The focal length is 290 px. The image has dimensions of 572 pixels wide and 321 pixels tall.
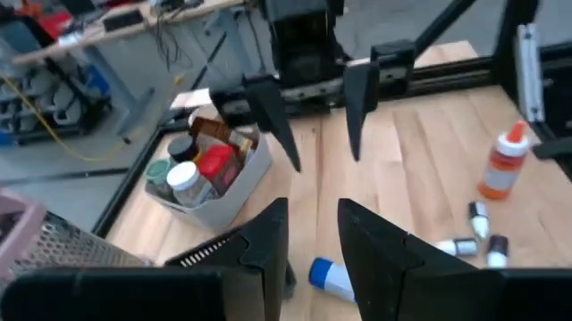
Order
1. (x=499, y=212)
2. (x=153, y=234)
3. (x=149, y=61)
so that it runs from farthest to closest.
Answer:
1. (x=149, y=61)
2. (x=153, y=234)
3. (x=499, y=212)

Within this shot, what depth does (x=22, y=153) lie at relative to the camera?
106.19 inches

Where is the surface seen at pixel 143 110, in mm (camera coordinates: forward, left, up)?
(2717, 1367, 501)

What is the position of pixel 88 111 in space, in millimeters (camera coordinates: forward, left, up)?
(2679, 1864, 488)

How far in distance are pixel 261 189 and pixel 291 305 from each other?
0.203 meters

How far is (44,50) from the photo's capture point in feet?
6.511

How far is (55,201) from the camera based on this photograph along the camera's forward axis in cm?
205.9

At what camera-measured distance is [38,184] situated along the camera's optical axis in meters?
2.269

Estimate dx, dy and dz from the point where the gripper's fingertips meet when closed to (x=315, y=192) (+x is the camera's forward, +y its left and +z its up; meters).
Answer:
(0.363, -0.033, -0.028)

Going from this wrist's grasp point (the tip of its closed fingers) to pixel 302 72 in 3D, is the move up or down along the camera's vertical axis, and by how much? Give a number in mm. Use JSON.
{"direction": "up", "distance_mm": 99}

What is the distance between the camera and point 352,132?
233 millimetres

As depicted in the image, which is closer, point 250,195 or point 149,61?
point 250,195

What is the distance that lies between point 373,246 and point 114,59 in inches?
183.96

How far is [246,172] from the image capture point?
47.5cm

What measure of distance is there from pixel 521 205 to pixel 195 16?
189.3 cm

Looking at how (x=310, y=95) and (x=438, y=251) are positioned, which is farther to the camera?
(x=310, y=95)

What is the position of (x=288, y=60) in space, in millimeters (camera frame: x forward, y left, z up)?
(256, 0, 91)

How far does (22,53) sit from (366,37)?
8.913 feet

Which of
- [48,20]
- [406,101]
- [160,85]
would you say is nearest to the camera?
[406,101]

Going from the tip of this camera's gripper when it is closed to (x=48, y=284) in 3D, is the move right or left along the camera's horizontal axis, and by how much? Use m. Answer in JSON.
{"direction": "left", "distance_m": 0.039}

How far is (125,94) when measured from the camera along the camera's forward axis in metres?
2.678

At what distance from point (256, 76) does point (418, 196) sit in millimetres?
298

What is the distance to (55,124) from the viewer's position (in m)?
2.555

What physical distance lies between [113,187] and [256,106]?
212.9 cm

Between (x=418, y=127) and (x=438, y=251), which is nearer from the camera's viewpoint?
(x=438, y=251)

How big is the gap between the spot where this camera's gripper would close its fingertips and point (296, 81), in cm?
17.4

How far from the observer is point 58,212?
195.9 centimetres
